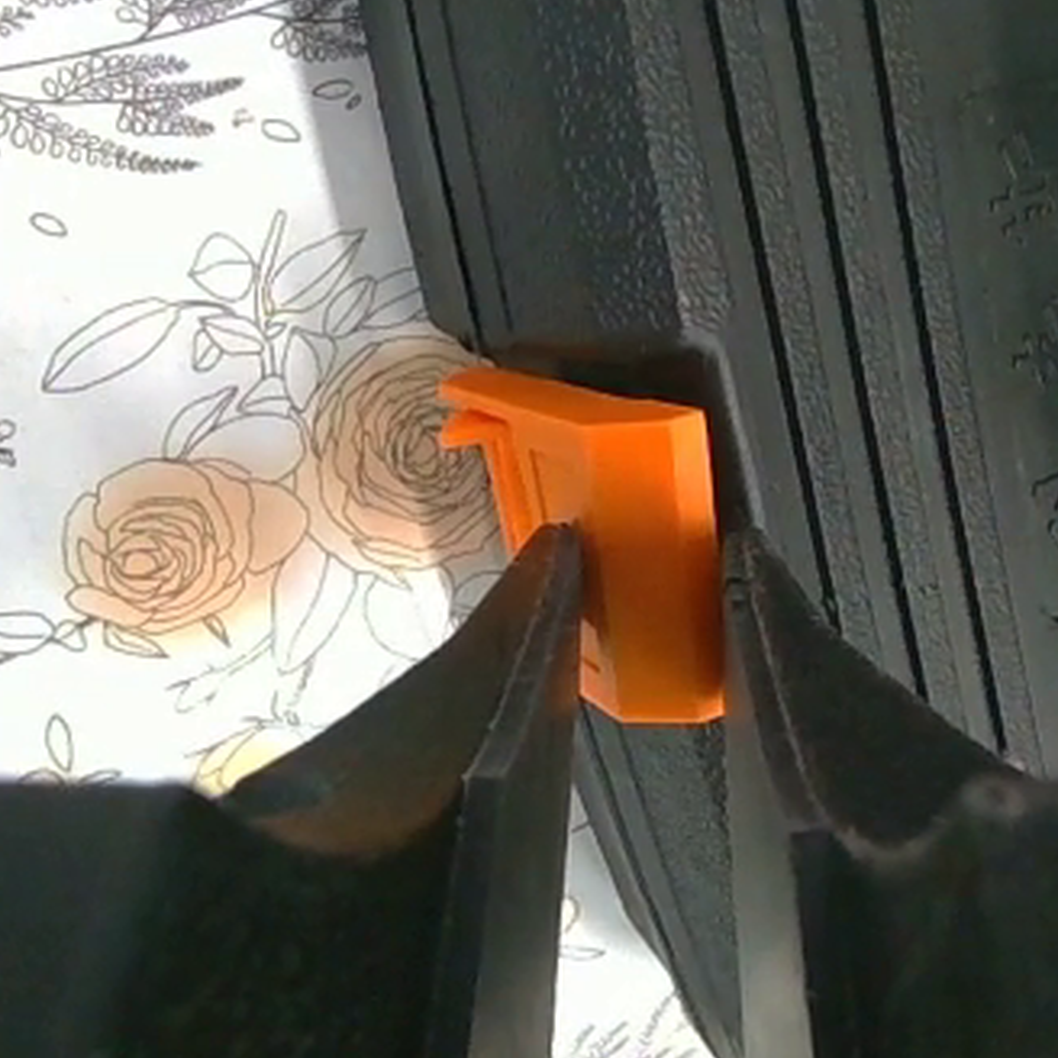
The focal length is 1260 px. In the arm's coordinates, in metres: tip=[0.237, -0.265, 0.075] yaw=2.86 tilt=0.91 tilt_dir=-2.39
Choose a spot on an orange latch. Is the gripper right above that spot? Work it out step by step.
Orange latch: pixel (604, 462)
Going straight down, the gripper lands at: (650, 555)
Error right in the image ~ -0.010 m
Error up in the image ~ 0.014 m
Image right, in the arm's axes = (cos(yaw), sin(yaw)) = (cos(2.86), sin(2.86)) = (-0.961, 0.278)
Image up, in the arm's axes = (-sin(yaw), cos(yaw)) = (-0.278, -0.961)
Move = error right * image right + error up * image up = -0.010 * (-0.961, 0.278) + 0.014 * (-0.278, -0.961) = (0.006, -0.016) m
Target = tip + move = (0.237, -0.265) + (0.006, -0.016) = (0.243, -0.281) m
Length of the move = sqrt(0.006**2 + (-0.016)**2) = 0.017 m
Lined up (within 0.02 m)? 0.017 < 0.02, so yes
